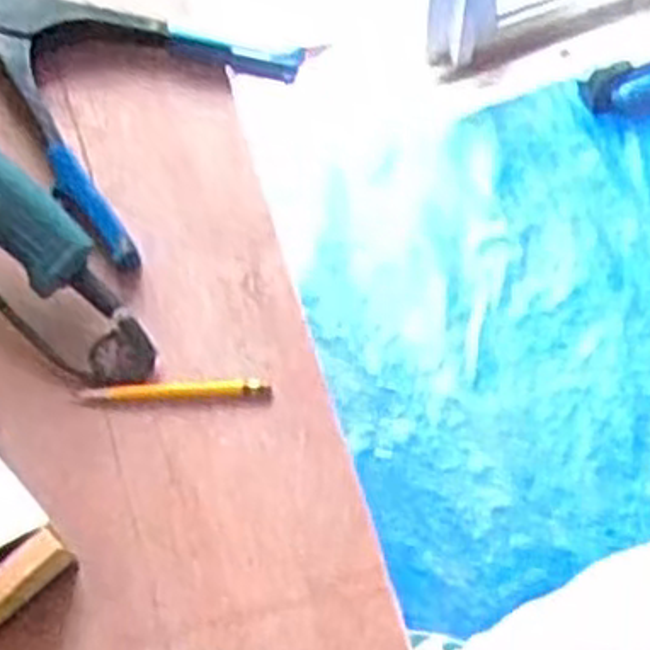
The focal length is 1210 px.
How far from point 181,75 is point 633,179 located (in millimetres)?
997

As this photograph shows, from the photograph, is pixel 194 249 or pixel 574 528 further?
pixel 574 528

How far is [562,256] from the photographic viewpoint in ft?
5.404

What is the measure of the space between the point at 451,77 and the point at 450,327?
454 millimetres

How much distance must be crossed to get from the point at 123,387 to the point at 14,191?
14.0 centimetres

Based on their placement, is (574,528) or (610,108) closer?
(574,528)

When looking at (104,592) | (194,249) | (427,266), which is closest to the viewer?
(104,592)

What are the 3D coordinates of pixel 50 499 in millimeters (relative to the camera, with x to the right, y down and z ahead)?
(-163, 103, 710)

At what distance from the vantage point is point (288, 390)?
29.70 inches

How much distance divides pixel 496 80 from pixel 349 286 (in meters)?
0.487

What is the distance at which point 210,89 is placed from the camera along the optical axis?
2.819ft

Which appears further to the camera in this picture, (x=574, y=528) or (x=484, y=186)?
(x=484, y=186)

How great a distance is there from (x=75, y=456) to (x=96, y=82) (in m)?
0.280

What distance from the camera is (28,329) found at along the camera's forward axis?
29.75 inches

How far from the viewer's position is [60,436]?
0.734m

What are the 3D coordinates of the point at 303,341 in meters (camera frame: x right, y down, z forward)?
(-0.014, 0.011, 0.776)

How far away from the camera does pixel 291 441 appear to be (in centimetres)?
74.4

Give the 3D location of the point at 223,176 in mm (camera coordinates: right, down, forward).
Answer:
(-68, -100, 822)

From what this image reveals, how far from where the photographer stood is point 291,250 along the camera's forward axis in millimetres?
1636

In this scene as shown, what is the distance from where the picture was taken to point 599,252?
1.647 metres

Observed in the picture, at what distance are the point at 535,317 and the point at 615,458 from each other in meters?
0.223

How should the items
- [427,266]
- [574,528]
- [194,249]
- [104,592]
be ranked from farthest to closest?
1. [427,266]
2. [574,528]
3. [194,249]
4. [104,592]

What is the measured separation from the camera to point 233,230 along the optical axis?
803mm
